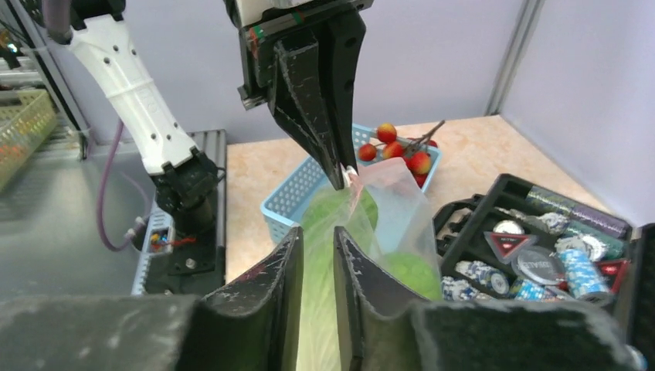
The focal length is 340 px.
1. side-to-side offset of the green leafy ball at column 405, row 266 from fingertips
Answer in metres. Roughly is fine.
right by 0.06
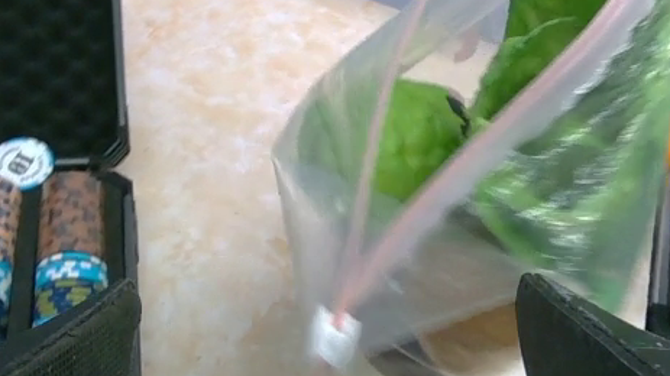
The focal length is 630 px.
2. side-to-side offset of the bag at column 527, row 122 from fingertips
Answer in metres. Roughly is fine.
right by 0.05
